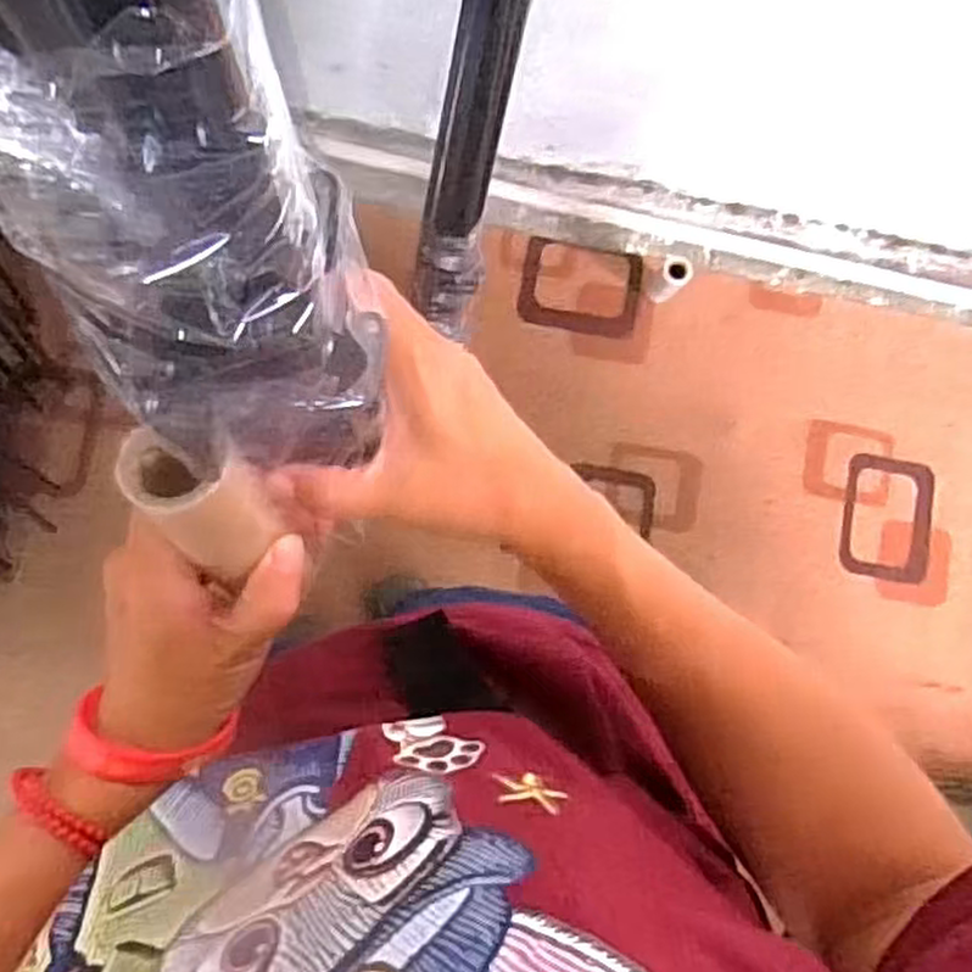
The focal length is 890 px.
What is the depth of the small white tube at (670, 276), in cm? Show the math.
Edge pixels: (648, 297), (691, 262)
Actual span ≈ 8.1 cm
Span in pixels = √((691 − 648)² + (297 − 262)²) = 55 px
Distance from the camera = focal length × actual span ÷ span in pixels = 890 × 8.1 ÷ 55 = 131.1 cm
